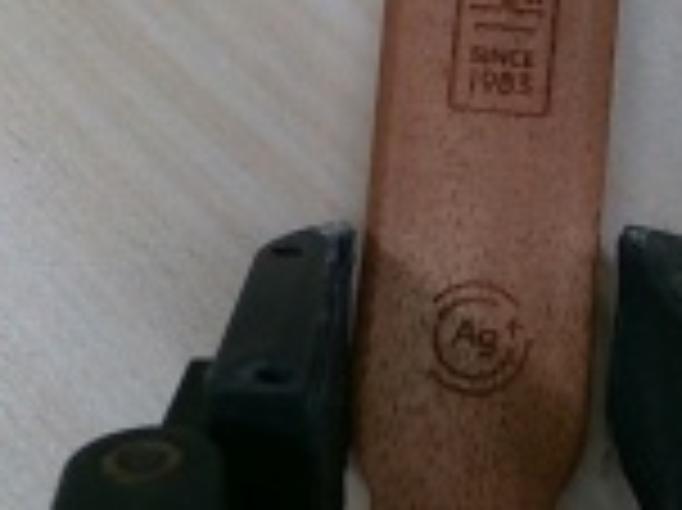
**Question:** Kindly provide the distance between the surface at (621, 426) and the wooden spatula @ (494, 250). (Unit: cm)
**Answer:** 2.1 cm

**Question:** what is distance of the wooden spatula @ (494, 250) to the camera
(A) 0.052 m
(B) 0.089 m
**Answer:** B

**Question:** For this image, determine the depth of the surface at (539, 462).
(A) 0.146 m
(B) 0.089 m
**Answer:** B

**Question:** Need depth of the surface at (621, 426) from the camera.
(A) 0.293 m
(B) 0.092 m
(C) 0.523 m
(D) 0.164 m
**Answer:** B

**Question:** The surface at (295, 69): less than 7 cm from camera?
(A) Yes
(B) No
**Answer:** B

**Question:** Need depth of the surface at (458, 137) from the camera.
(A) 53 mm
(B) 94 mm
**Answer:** B

